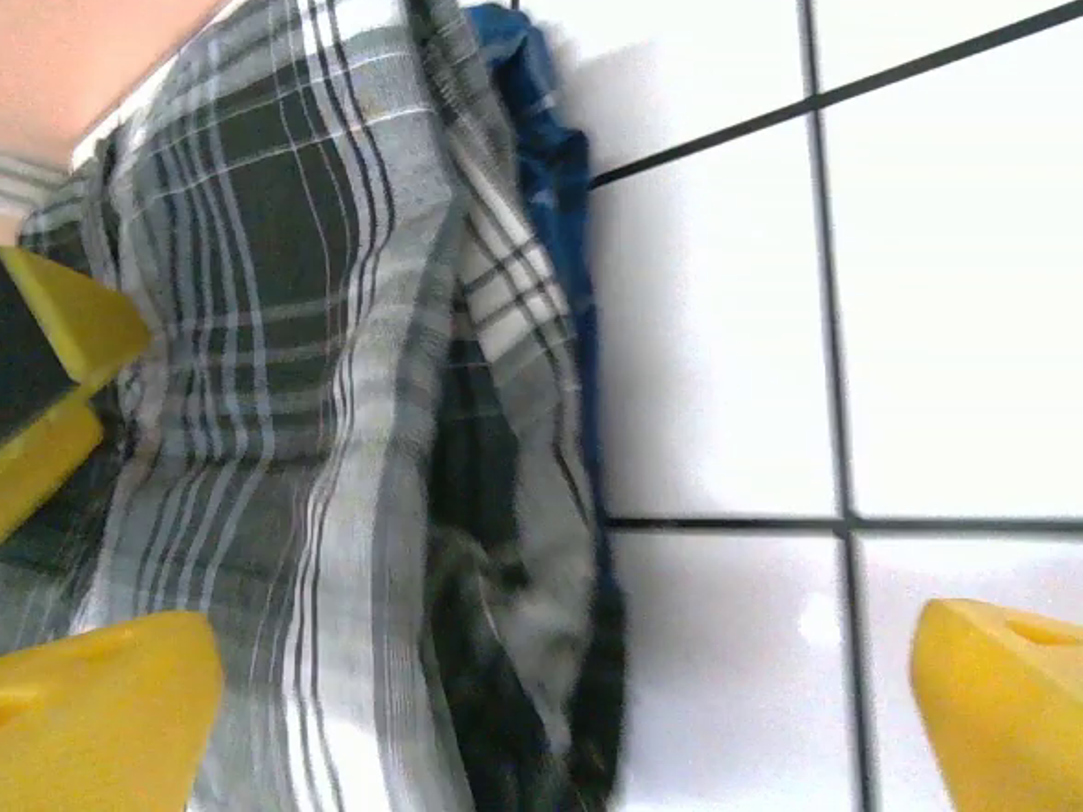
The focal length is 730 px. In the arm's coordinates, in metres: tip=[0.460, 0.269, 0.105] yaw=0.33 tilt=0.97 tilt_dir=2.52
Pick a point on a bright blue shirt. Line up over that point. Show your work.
Bright blue shirt: at (544, 131)
Where the gripper would land: (827, 615)
Gap right in the image ≈ -0.058 m
Gap up in the image ≈ 0.136 m
Image right, in the arm's axes = (cos(yaw), sin(yaw)) = (cos(0.33), sin(0.33)) = (0.946, 0.324)
Image up, in the arm's axes = (-sin(yaw), cos(yaw)) = (-0.324, 0.946)
Move = gap right * image right + gap up * image up = -0.058 * (0.946, 0.324) + 0.136 * (-0.324, 0.946) = (-0.099, 0.110) m
Goal = tip + move = (0.460, 0.269) + (-0.099, 0.110) = (0.361, 0.379) m
Distance to move = sqrt((-0.099)^2 + 0.110^2) = 0.148 m
Lined up before moving (within 0.02 m)? 0.148 >= 0.02, so no
